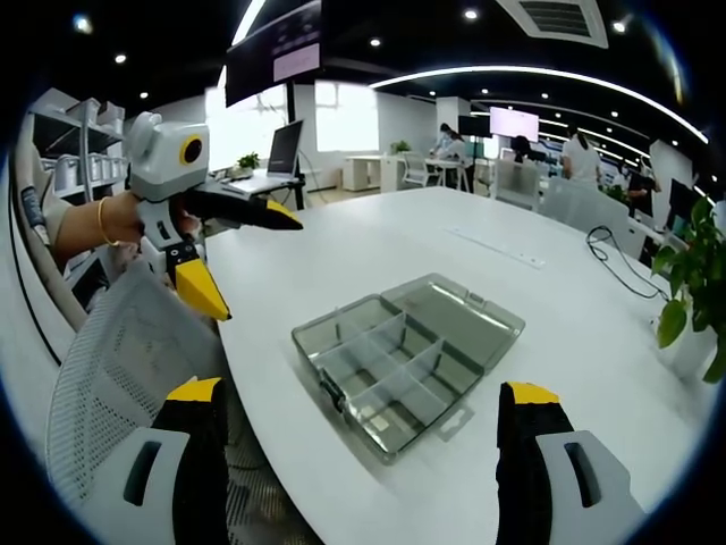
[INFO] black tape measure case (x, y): Not in view
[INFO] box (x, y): (442, 324)
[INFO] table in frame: Yes
